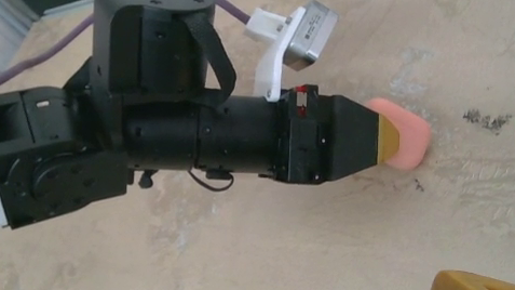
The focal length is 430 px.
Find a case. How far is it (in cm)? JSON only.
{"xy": [406, 139], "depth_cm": 32.8}
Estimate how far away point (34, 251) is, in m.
0.511
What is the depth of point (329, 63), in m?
0.440
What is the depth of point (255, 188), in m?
0.404
